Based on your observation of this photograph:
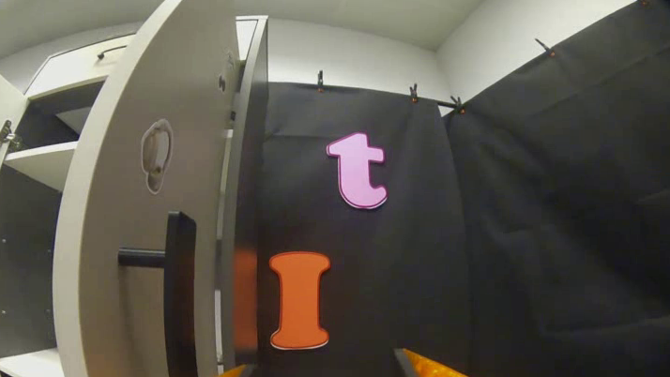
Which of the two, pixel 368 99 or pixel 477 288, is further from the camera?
pixel 368 99

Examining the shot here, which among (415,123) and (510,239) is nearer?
(510,239)

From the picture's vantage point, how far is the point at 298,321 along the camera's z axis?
2.295 feet

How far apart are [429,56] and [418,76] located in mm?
342

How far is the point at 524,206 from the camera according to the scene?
764 mm

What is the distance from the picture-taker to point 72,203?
0.291ft

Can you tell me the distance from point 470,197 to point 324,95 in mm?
651

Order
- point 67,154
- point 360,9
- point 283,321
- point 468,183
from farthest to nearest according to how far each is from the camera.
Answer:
1. point 360,9
2. point 468,183
3. point 283,321
4. point 67,154

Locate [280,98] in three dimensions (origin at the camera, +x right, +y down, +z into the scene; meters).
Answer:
(-0.186, -0.363, 0.999)

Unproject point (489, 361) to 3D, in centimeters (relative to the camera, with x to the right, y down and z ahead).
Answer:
(49.6, 57.5, 68.3)

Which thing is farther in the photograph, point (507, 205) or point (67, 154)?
point (507, 205)

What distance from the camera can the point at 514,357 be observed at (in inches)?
24.37

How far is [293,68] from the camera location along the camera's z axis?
1.53 metres

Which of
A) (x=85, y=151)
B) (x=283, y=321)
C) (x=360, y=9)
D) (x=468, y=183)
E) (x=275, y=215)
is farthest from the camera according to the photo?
(x=360, y=9)

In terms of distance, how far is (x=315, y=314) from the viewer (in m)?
0.72

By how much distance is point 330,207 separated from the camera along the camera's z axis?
2.806ft

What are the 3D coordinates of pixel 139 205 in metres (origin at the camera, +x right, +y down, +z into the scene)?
(-0.110, 0.007, 0.142)

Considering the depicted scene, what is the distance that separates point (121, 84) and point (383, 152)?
0.90m

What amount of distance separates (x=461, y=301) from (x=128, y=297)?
0.92 meters

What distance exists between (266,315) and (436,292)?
50.4cm

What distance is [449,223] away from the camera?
907 mm

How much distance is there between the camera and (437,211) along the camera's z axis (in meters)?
0.92

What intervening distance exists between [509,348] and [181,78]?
995mm
